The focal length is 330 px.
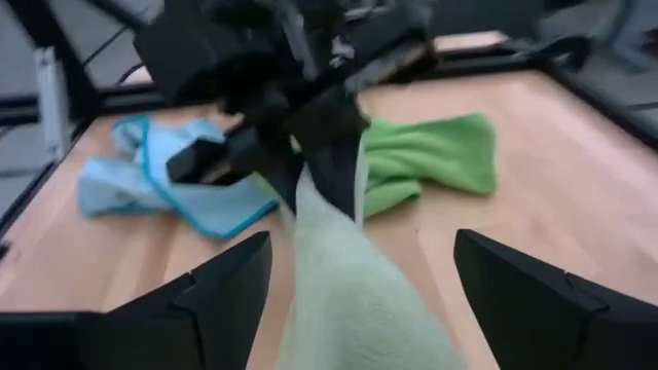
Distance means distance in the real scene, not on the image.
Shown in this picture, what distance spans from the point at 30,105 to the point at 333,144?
1.940ft

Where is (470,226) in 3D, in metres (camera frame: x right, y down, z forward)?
(0.135, 0.038, 0.320)

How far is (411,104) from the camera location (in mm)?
492

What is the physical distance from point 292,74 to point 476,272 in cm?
13.8

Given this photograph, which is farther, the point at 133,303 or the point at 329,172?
the point at 329,172

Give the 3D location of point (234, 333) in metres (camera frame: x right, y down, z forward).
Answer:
(-0.022, 0.034, 0.077)

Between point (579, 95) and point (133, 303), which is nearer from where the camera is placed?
point (133, 303)

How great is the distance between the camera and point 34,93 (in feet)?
1.79

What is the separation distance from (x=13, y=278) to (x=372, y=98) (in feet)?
1.53

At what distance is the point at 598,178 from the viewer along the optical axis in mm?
357

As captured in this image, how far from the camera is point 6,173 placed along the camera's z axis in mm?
426

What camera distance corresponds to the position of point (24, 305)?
11.18 inches

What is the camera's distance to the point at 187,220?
34.5cm

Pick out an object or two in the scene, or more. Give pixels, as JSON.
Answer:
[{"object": "cloth", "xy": [350, 298]}]

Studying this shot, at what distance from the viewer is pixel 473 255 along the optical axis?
0.09 m

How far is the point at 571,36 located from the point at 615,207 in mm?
345

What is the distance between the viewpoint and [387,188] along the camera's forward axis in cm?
33.4

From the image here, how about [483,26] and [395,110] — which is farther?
[483,26]
